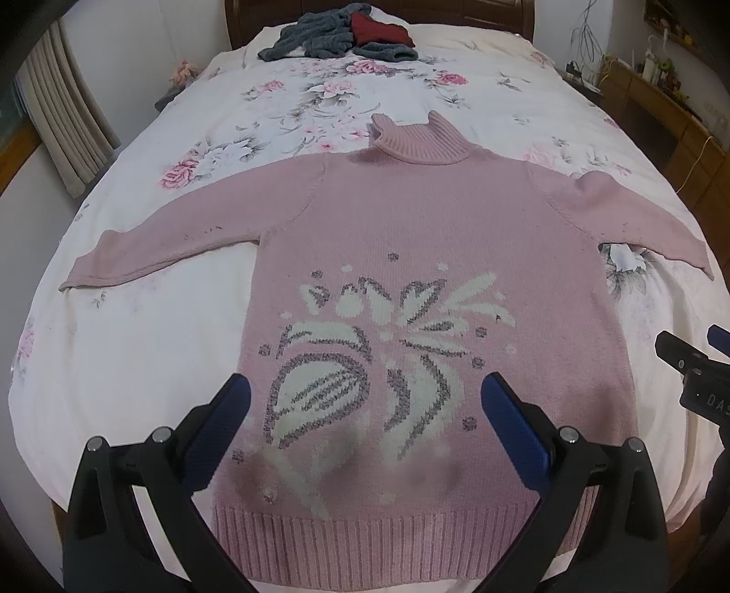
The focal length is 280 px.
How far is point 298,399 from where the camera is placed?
22.0 centimetres

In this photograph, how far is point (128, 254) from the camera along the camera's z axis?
31.7 centimetres

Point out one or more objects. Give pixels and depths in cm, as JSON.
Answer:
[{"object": "white floral bedspread", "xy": [136, 346], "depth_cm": 25.2}]

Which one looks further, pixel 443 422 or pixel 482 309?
pixel 482 309

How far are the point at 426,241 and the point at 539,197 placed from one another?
208 millimetres

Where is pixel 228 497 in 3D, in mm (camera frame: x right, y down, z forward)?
(-117, 169, 172)

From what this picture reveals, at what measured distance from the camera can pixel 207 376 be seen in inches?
9.25

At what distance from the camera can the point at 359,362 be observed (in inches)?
9.40

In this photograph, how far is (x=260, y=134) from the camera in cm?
47.4

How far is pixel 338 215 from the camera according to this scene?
34.1cm

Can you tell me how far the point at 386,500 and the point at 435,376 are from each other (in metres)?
0.115

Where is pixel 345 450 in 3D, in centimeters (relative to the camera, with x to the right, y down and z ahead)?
(-1.7, 12.1, 20.0)

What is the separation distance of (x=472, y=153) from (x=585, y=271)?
25.6 cm

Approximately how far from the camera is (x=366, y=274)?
29.2 cm

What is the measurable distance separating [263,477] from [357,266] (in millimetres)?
227

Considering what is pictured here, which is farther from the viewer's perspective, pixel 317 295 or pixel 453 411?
pixel 317 295

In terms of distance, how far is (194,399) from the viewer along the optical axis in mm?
222

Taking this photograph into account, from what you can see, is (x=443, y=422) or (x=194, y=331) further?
(x=194, y=331)
